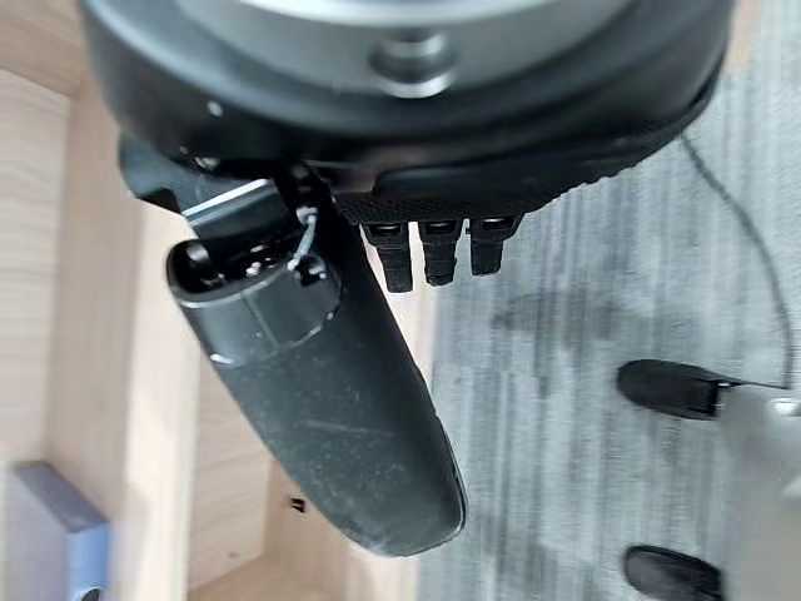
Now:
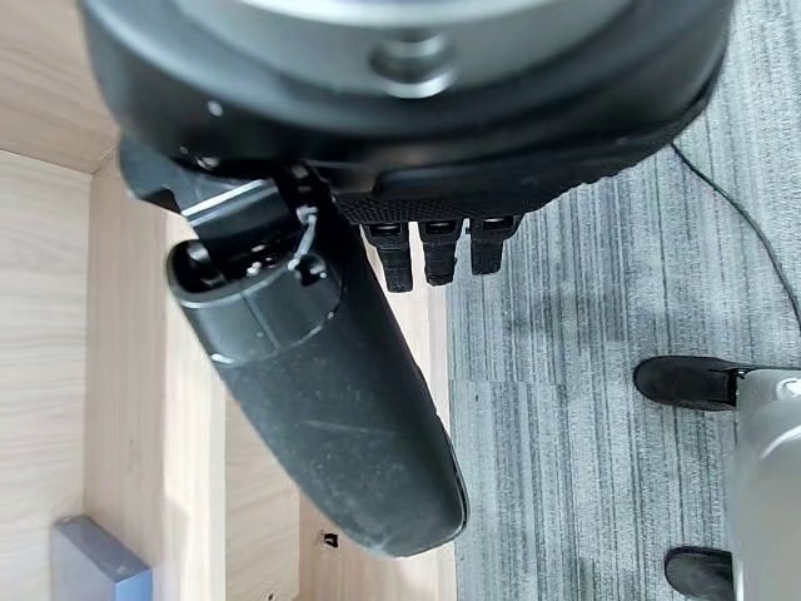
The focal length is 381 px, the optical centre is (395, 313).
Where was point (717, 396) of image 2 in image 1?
[697, 405]
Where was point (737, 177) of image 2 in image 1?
[750, 187]
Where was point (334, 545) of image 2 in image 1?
[302, 510]
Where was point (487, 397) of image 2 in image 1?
[468, 381]
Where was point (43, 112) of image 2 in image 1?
[24, 21]
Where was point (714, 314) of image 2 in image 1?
[706, 324]
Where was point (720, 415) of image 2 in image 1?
[697, 423]
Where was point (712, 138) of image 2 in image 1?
[731, 145]
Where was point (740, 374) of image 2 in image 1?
[723, 387]
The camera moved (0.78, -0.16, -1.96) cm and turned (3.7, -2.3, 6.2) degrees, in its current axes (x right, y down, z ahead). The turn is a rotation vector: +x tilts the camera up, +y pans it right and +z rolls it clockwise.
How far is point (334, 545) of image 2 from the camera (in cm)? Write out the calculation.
Match in image 1: (302, 510)
Lens distortion: small
With the camera's turn undone = (302, 510) rotated by (-3.7, 2.3, -6.2) degrees = (339, 549)
Parallax in x = 339 − 334 = 5 px, too small to triangulate
Estimated depth ≈ 76.4 cm
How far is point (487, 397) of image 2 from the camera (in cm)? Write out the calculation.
Match in image 1: (468, 381)
Lens distortion: small
With the camera's turn undone = (468, 381) rotated by (-3.7, 2.3, -6.2) degrees = (493, 398)
Parallax in x = 493 − 487 = 6 px, too small to triangulate
Estimated depth ≈ 69.3 cm
